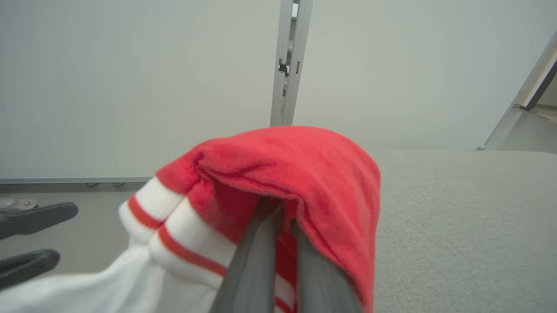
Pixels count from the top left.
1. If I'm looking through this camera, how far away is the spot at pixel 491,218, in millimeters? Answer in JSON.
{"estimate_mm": 347}
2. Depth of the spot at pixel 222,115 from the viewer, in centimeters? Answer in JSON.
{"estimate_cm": 69.3}
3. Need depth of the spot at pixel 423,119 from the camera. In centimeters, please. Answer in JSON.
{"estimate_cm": 80.7}
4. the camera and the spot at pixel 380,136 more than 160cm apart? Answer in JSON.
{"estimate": false}
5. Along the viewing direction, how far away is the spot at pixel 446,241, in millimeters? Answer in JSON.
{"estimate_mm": 299}
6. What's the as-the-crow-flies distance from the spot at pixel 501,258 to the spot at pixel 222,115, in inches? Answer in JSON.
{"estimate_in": 28.1}
